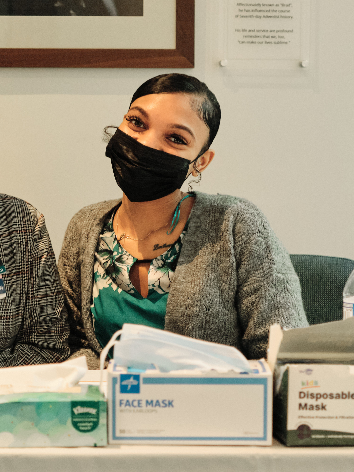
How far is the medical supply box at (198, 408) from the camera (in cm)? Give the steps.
Opposite edges: (107, 400), (272, 400)
Physical size ≈ 19.4 cm
Size in the image = 272 − 107 = 165 px
Focal length ≈ 1200 px
Distance from the camera = focal length × physical size / size in the image = 1200 × 19.4 / 165 = 141.1 cm
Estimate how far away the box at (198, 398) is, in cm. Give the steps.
Opposite edges: (108, 402), (271, 402)
Physical size ≈ 19.2 cm
Size in the image = 271 − 108 = 163 px
Distance from the camera = focal length × physical size / size in the image = 1200 × 19.2 / 163 = 141.3 cm
